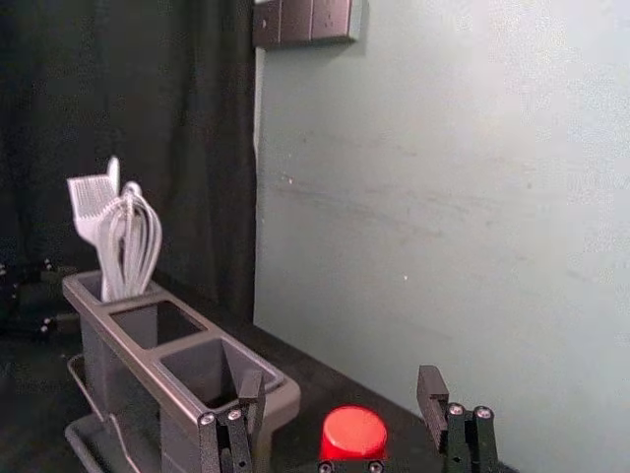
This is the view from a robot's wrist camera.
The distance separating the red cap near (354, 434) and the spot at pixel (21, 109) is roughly 83 cm.
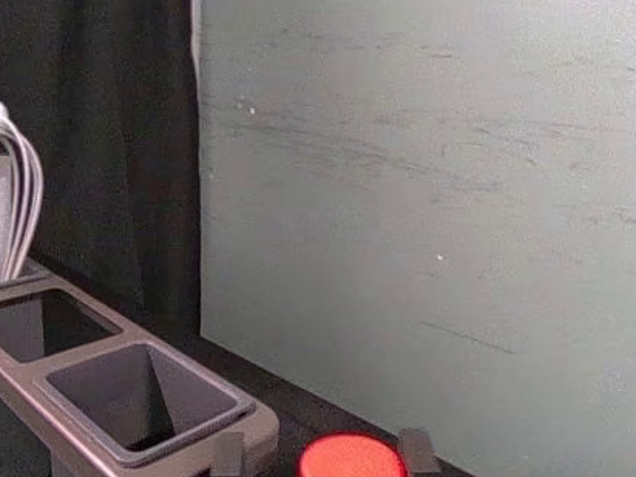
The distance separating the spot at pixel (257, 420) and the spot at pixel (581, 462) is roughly 62 cm.
